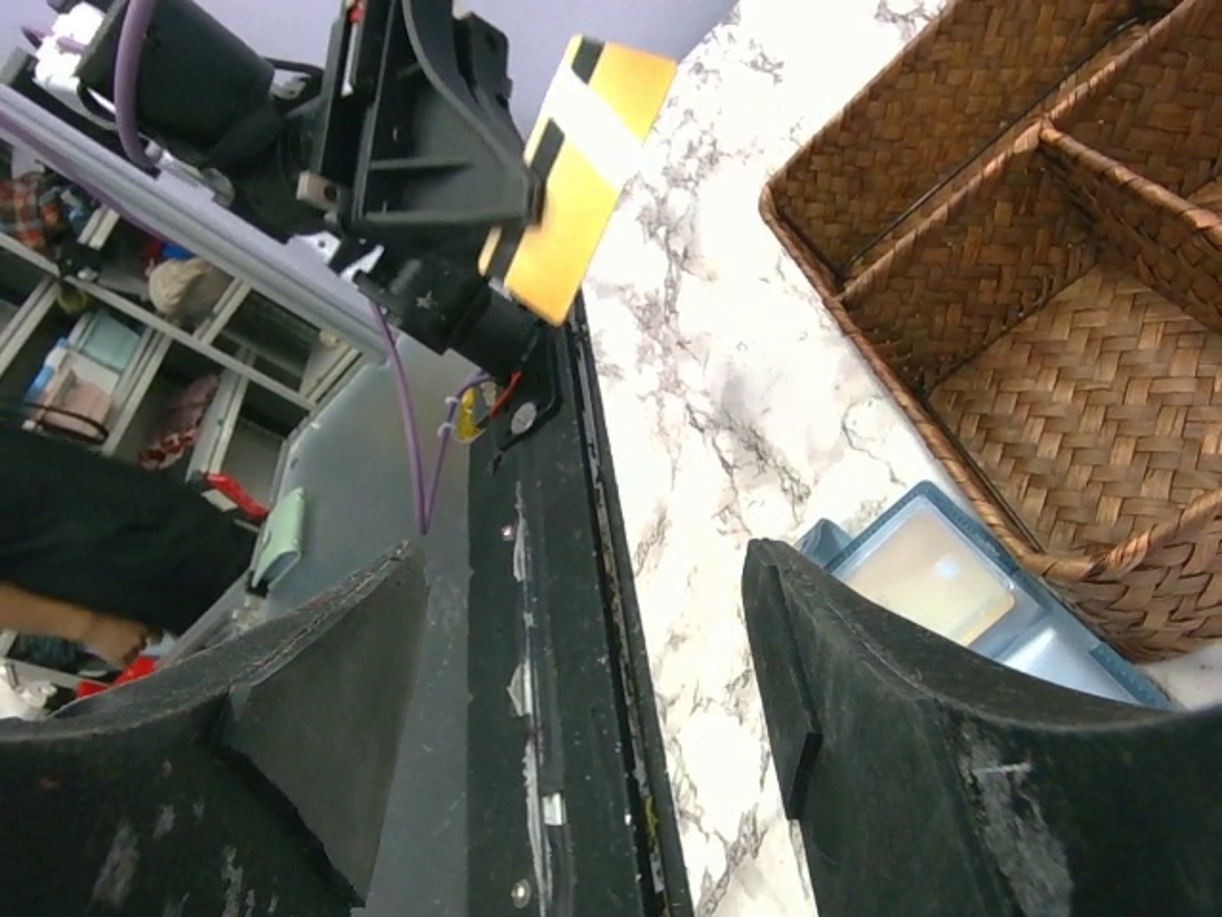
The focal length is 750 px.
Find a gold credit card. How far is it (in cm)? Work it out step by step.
Location: (608, 90)
Edge pixels: (522, 303), (626, 48)
Span in the image = √((626 - 522)² + (303 - 48)²) = 275 px
Actual span ≈ 8.6 cm
Depth = focal length · actual span / span in the image = 750 · 8.6 / 275 = 23.5 cm
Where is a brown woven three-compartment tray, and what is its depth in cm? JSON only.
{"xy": [1003, 224], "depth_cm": 29.0}
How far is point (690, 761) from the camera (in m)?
0.349
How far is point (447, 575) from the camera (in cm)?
58.4
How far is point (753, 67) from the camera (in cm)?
61.2
